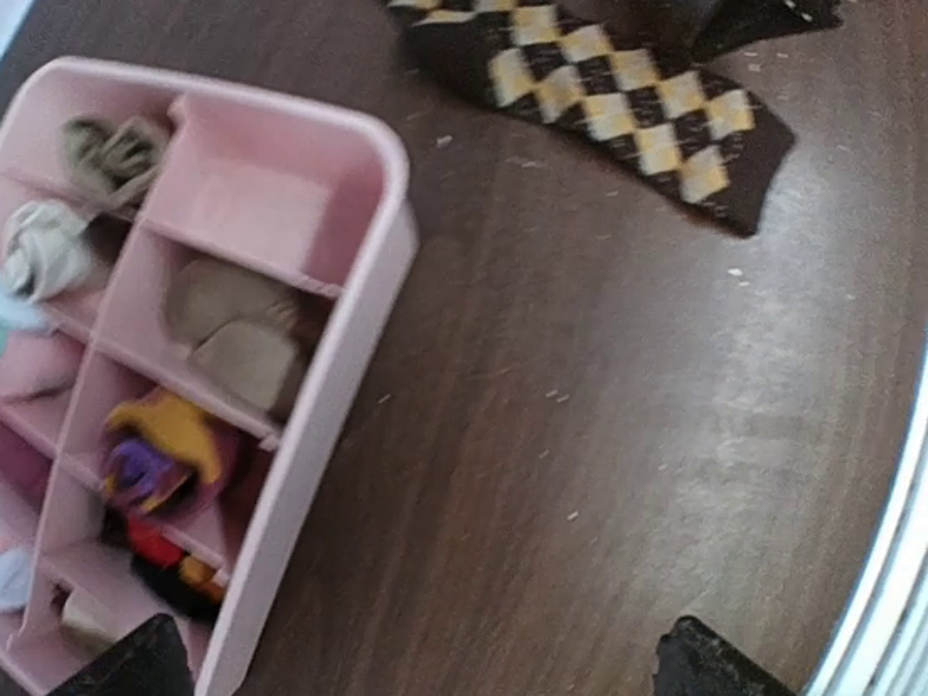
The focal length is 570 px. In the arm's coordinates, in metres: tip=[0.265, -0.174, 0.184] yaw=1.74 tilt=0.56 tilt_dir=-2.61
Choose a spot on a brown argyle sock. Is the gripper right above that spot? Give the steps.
Brown argyle sock: at (487, 31)
Where the gripper would land: (501, 509)
Offset right in the picture ≈ -0.002 m
Offset up in the picture ≈ 0.252 m
Picture right, in the arm's axes = (cos(yaw), sin(yaw)) = (cos(1.74), sin(1.74)) = (-0.168, 0.986)
Picture up, in the arm's axes = (-sin(yaw), cos(yaw)) = (-0.986, -0.168)
Move = offset right * picture right + offset up * picture up = -0.002 * (-0.168, 0.986) + 0.252 * (-0.986, -0.168) = (-0.248, -0.044) m
Goal = tip + move = (0.265, -0.174) + (-0.248, -0.044) = (0.017, -0.218) m
Length of the move = sqrt((-0.248)^2 + (-0.044)^2) = 0.252 m
Lined up (within 0.02 m)? 0.252 >= 0.02, so no
